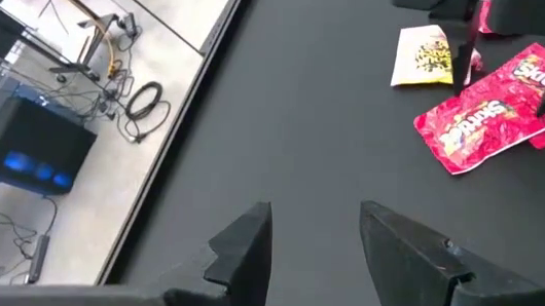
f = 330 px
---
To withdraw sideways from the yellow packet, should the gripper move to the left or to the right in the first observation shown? left
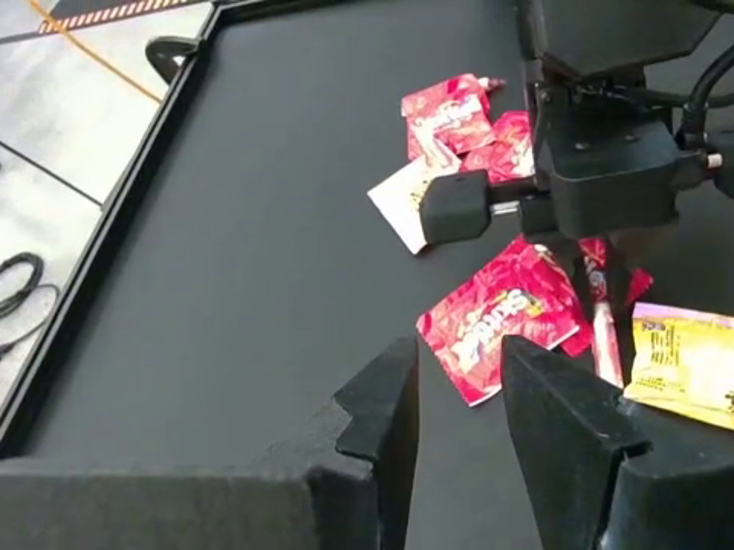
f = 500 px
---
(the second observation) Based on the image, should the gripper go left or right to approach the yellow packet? right
